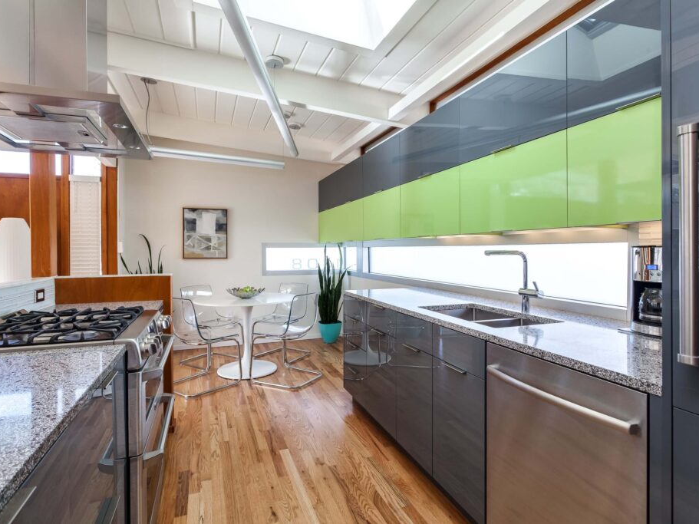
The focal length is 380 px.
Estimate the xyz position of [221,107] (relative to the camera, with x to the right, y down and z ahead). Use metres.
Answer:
(-1.30, -1.57, 3.80)

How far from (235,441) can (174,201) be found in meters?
3.27

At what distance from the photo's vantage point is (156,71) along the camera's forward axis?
2.62 metres

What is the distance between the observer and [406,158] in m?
3.02

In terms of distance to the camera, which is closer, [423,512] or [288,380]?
[423,512]

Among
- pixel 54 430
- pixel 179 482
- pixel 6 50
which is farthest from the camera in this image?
pixel 179 482

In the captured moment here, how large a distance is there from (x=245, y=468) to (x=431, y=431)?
1072 mm

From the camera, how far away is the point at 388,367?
2337mm

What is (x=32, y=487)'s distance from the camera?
1.97 ft

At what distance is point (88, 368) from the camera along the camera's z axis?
39.4 inches

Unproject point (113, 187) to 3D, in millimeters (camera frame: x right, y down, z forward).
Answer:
(-2422, -764, 3840)

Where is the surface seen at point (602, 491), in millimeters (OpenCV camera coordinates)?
(713, 646, 1070)

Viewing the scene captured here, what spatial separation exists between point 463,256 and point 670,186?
2.17m

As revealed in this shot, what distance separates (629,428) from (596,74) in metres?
1.36

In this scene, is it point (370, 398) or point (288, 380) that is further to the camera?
point (288, 380)

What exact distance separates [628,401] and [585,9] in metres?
1.94

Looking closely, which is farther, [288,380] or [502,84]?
[288,380]

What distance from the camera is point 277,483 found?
6.53 feet

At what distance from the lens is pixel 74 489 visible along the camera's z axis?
2.64 ft

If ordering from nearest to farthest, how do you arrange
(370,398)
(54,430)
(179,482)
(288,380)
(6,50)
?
(54,430), (6,50), (179,482), (370,398), (288,380)

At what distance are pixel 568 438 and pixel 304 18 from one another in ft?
7.70

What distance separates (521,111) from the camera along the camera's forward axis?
6.34 ft

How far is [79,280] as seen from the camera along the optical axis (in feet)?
7.67
